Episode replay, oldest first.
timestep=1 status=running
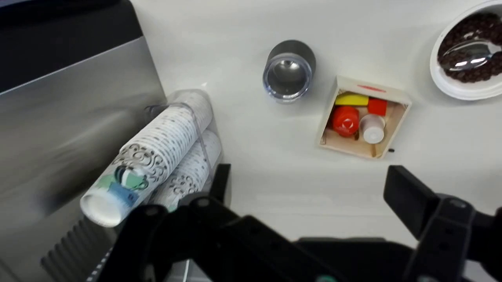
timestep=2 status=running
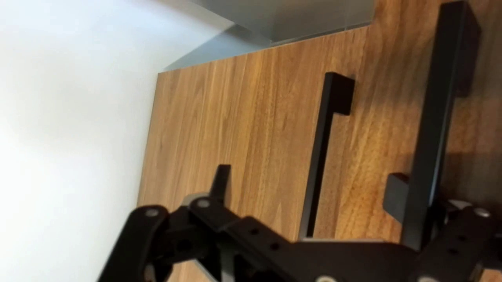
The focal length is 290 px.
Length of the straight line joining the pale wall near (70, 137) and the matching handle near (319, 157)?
Approximately 60.6cm.

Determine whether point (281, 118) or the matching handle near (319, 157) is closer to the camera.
The matching handle near (319, 157).

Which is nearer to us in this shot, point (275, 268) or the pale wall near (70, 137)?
Point (275, 268).

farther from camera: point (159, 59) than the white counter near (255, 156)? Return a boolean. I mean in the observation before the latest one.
False

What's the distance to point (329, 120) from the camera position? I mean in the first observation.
Approximately 62.0cm.

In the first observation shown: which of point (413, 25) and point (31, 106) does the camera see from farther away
Point (413, 25).

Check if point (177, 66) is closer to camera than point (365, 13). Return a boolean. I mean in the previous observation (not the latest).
False

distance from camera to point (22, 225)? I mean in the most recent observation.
Approximately 61.7cm.

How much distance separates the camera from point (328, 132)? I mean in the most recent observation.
Approximately 25.6cm.

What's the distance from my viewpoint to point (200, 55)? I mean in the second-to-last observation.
Approximately 59.5cm.

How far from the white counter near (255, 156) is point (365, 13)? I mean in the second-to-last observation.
Approximately 38.8cm.

